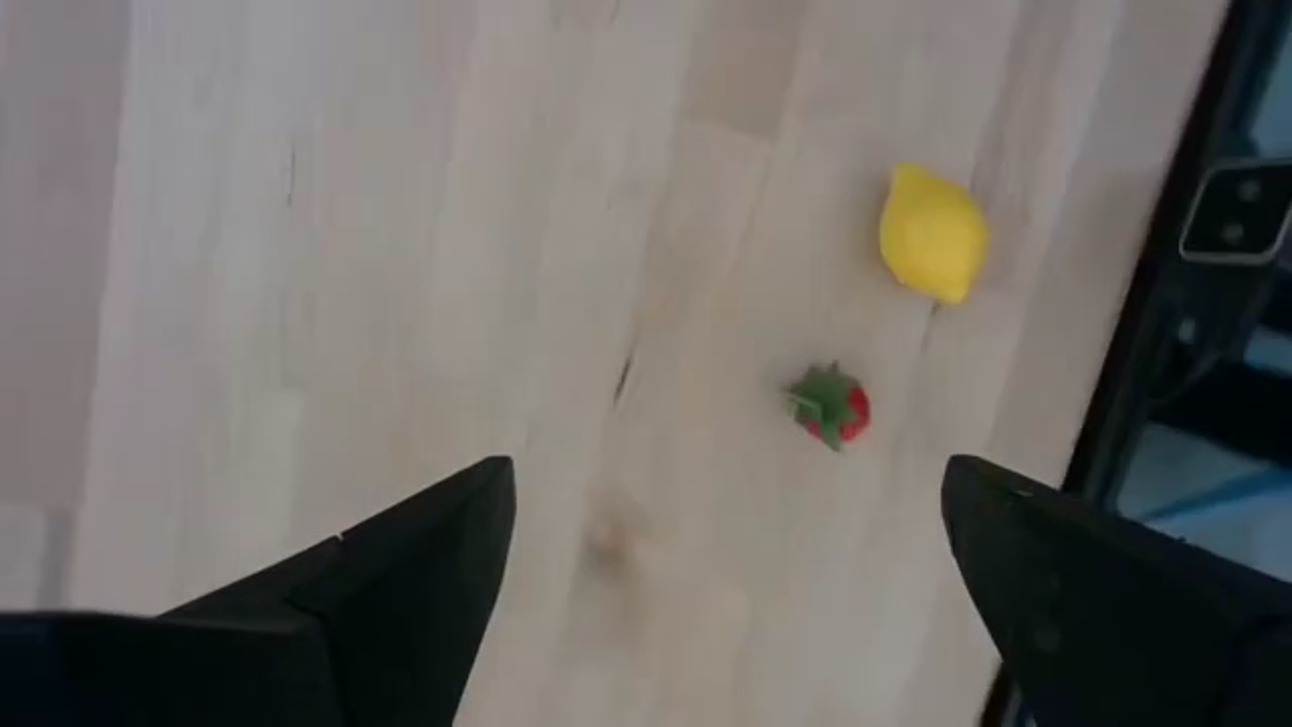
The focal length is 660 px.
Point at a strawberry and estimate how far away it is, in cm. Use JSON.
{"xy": [828, 406], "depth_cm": 30.9}
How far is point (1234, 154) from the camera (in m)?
0.307
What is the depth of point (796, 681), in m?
0.356
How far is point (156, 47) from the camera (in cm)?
27.6
